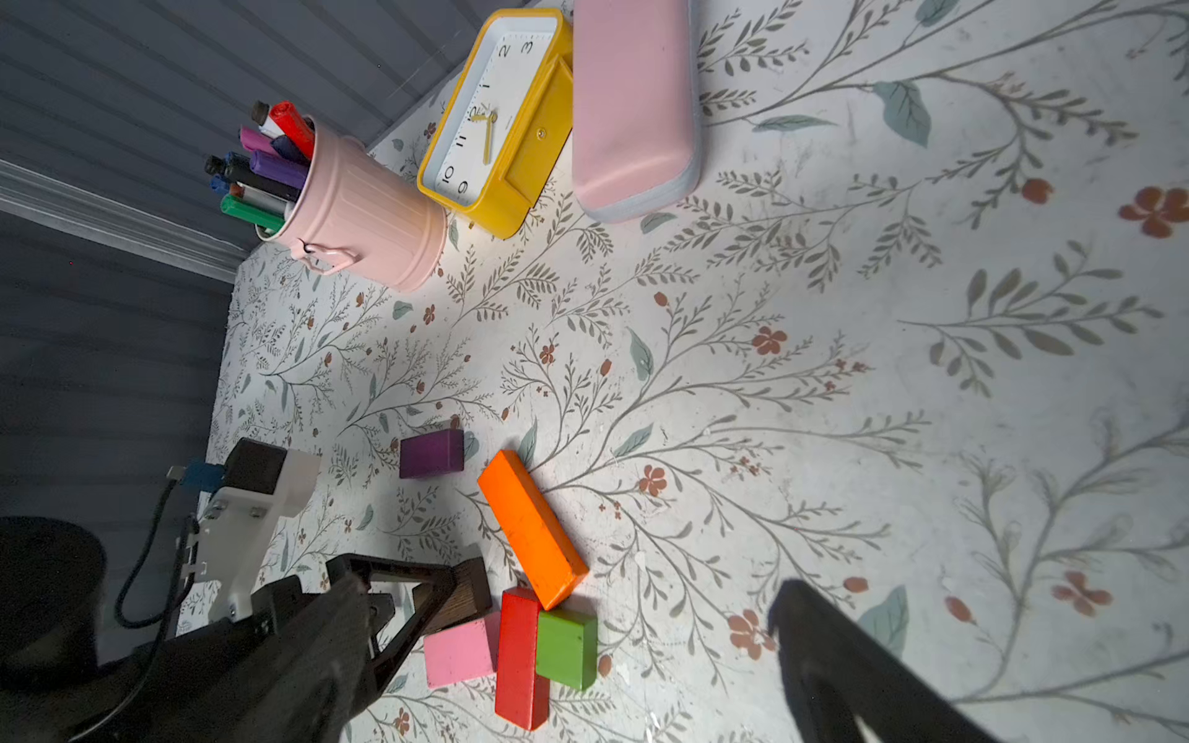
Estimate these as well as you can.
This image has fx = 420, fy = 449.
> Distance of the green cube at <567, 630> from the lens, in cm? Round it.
Approx. 22 cm
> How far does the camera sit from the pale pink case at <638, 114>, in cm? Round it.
Approx. 23 cm
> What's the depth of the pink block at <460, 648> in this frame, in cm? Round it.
Approx. 26 cm
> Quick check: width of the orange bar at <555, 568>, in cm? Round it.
Approx. 3 cm
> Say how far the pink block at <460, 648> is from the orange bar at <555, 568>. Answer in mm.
Approx. 88 mm
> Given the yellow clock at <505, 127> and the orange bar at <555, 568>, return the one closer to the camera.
The orange bar
